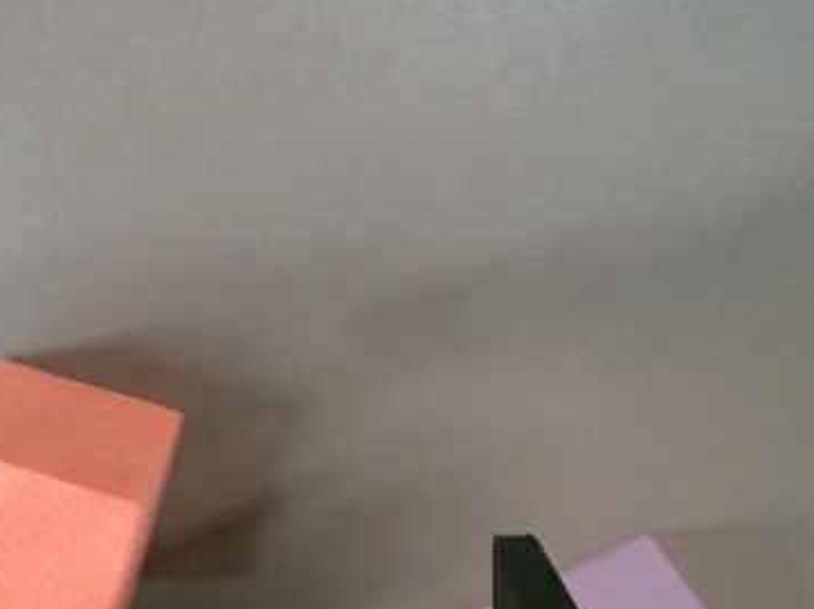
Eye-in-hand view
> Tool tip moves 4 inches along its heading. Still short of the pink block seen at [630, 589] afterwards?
no
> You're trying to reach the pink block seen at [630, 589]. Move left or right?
right
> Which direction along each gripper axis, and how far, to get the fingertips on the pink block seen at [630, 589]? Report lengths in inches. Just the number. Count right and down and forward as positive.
4.2, 2.1, 3.1
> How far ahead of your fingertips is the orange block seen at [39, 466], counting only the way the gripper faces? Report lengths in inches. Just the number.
1.9
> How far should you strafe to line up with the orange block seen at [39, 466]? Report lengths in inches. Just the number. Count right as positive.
-2.0
